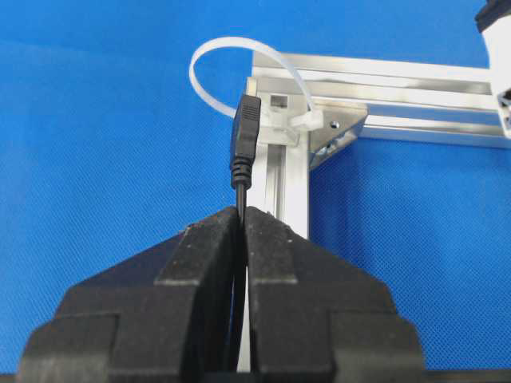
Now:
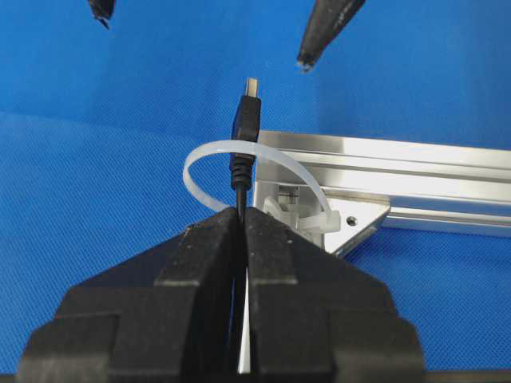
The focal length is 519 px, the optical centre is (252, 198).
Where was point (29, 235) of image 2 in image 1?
[55, 141]
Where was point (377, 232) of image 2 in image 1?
[355, 141]
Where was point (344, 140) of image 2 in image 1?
[329, 59]
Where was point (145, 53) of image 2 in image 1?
out of view
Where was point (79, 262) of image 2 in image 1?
[99, 162]
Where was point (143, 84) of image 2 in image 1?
[153, 20]
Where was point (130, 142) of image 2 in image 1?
[142, 67]
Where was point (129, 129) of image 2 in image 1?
[142, 57]
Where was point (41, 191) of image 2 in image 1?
[65, 105]
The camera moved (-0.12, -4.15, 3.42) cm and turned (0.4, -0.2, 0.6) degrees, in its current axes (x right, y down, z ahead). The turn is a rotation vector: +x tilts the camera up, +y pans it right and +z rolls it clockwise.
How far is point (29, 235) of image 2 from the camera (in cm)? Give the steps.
Same point in image 1: (55, 141)
Lens distortion: small
Without the rotation = (55, 141) rotated by (-0.4, 0.2, -0.6) degrees = (57, 147)
Disparity in y = 147 - 235 = -88 px
Pixels from centre = 147 - 198 = -51 px
Depth = (focal length × move down - pixels from centre × move ahead) / disparity = (519 × (-4.15) - (-51) × 3.42) / (-88) = (-2153.85 - (-174.42)) / (-88) = -1979.43 / (-88) = 22.5 cm
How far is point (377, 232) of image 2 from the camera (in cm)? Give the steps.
Same point in image 1: (355, 141)
Lens distortion: small
Without the rotation = (355, 141) rotated by (-0.4, 0.2, -0.6) degrees = (356, 144)
Disparity in y = 144 - 232 = -88 px
Pixels from centre = 144 - 198 = -54 px
Depth = (focal length × move down - pixels from centre × move ahead) / disparity = (519 × (-4.15) - (-54) × 3.42) / (-88) = (-2153.85 - (-184.68)) / (-88) = -1969.17 / (-88) = 22.4 cm
